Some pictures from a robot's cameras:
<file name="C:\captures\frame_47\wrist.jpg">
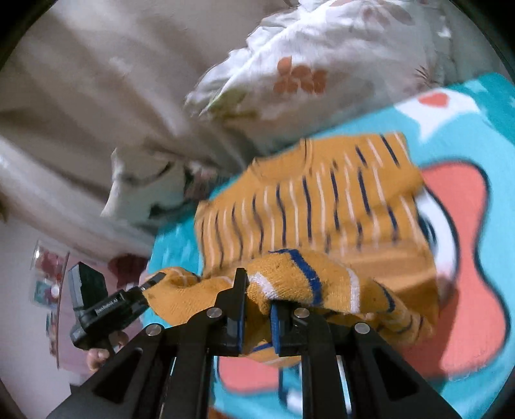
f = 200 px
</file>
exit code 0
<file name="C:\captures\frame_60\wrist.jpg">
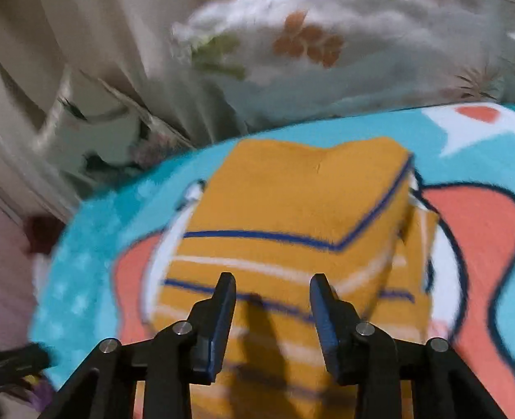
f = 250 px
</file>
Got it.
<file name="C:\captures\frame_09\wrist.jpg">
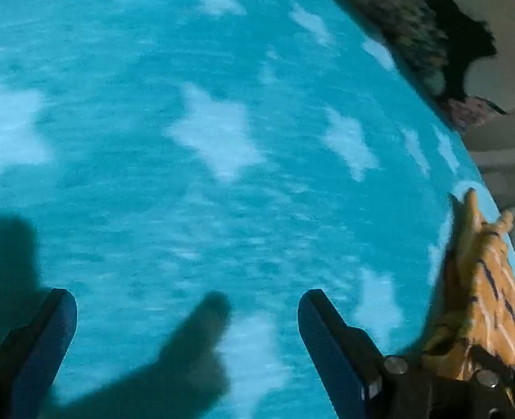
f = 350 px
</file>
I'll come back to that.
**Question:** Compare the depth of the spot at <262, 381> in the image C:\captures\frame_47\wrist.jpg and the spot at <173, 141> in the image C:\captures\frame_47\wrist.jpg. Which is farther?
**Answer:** The spot at <173, 141> in the image C:\captures\frame_47\wrist.jpg.

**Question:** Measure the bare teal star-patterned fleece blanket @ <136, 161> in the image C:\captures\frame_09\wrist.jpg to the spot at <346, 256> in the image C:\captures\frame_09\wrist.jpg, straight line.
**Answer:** Approx. 13.7cm.

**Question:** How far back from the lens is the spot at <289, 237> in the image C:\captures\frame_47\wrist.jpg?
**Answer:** Approx. 27.5cm.

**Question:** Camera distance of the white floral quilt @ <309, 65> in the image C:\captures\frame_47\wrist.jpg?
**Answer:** Approx. 20.9cm.

